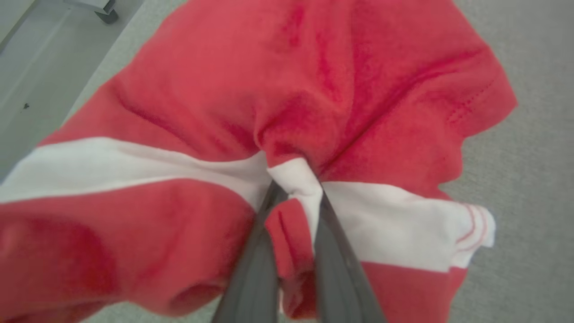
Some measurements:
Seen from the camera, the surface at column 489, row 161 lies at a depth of 10.8 centimeters.
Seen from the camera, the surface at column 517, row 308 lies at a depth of 9.5 centimeters.
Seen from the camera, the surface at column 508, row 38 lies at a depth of 12.8 centimeters.
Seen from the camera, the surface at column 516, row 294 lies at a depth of 9.6 centimeters.
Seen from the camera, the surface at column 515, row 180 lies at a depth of 10.6 centimeters.
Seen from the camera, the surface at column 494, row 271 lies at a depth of 9.8 centimeters.
